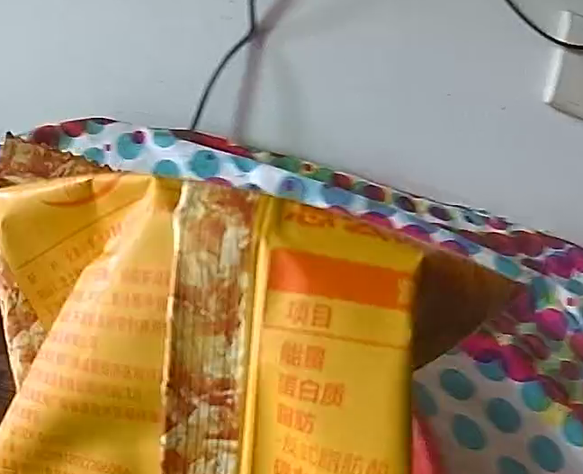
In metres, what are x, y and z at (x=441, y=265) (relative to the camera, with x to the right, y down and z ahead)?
(0.023, 0.004, 0.083)

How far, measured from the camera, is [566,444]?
281mm

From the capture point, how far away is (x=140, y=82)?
0.484 m

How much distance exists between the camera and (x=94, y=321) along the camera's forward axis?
0.080 m

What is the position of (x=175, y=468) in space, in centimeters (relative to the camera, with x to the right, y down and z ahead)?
(-1.6, 3.4, 7.5)

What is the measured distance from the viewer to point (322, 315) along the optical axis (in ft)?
0.242

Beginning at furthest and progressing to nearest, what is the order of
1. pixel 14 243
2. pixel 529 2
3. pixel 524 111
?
pixel 524 111
pixel 529 2
pixel 14 243

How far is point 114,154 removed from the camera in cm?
44.3

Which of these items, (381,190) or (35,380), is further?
(381,190)

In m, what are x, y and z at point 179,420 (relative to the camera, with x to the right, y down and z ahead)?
(-0.015, 0.026, 0.075)

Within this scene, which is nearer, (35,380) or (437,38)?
(35,380)

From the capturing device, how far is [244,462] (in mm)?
73

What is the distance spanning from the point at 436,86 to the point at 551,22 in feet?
0.399

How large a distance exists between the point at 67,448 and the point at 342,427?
44 mm

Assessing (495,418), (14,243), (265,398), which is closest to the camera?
(265,398)

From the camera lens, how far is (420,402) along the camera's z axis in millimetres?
288

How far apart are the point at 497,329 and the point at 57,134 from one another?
15.05 inches

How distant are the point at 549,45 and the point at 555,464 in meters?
0.320

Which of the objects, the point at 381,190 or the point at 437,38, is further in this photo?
the point at 381,190

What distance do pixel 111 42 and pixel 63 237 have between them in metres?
0.430

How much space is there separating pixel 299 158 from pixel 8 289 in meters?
0.417

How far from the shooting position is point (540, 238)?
18.47 inches

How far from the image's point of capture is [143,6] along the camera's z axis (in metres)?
0.447
